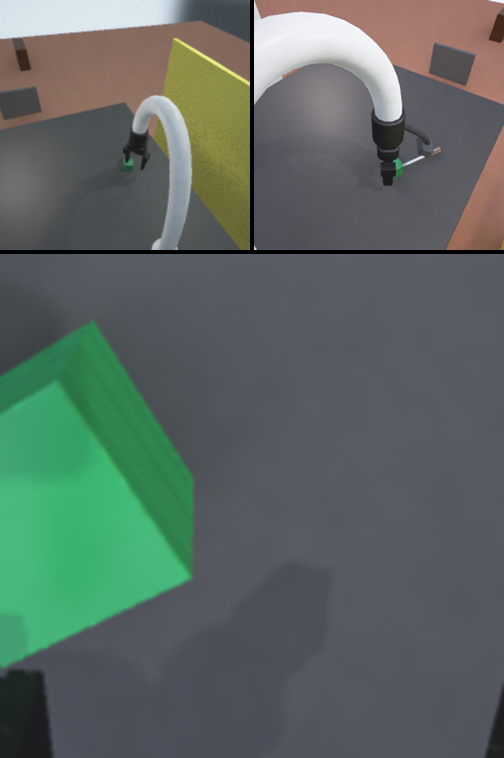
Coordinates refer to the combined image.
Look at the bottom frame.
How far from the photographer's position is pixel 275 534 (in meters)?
0.168

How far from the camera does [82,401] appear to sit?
111 mm

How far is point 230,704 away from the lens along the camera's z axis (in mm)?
192

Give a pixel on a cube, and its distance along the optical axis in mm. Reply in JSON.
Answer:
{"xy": [43, 500], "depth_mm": 114}

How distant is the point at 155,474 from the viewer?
0.132 meters
